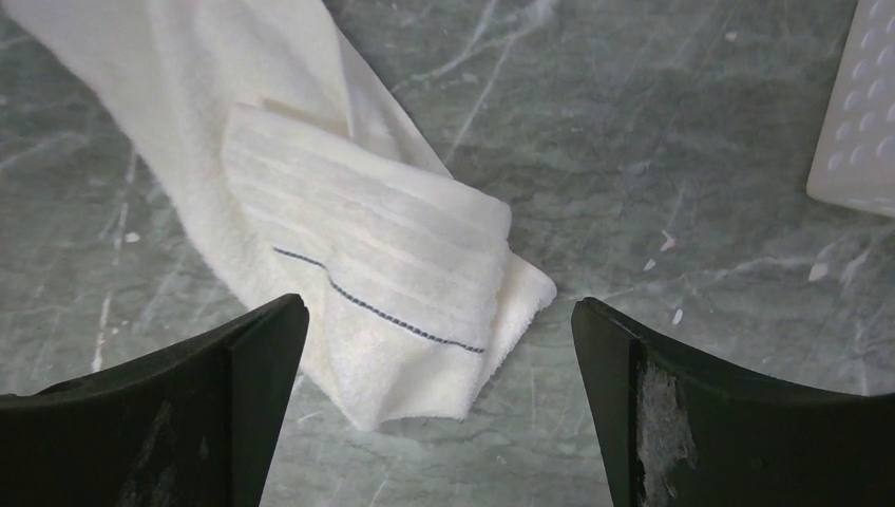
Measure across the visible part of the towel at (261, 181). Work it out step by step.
Real span ≈ 14.6 cm
Edges: (193, 243), (377, 76)
Span in pixels = √((377 − 193)² + (243 − 76)²) = 248 px
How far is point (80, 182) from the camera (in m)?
0.29
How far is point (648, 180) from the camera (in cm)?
24.9
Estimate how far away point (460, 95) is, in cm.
26.0
